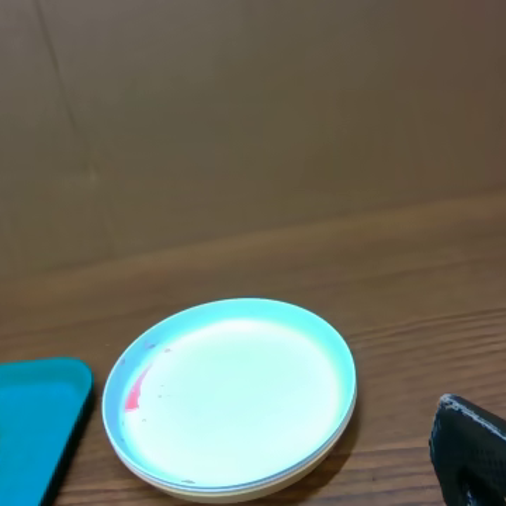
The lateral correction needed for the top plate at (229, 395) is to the right.
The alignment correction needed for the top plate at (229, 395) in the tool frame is 1.3 cm to the right and 17.0 cm down.
